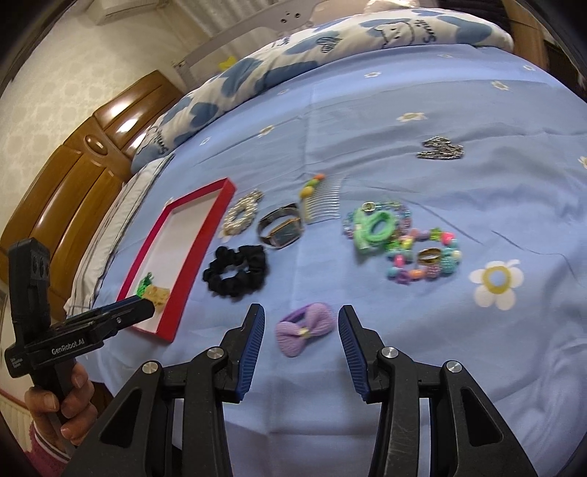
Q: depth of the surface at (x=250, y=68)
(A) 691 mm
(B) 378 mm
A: A
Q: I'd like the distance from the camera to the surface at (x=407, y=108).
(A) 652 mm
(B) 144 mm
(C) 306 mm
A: C
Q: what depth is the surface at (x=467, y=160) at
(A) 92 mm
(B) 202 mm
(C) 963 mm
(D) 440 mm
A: B
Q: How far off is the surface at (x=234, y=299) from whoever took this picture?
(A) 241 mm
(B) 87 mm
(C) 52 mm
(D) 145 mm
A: A
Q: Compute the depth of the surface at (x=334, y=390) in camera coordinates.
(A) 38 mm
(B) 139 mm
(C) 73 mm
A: B
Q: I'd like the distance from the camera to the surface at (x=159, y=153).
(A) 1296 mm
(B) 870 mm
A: B
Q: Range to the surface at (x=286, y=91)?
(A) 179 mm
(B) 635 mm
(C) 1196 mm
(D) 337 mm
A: B
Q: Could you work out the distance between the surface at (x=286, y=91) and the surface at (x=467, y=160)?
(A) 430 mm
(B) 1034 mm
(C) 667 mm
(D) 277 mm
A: C
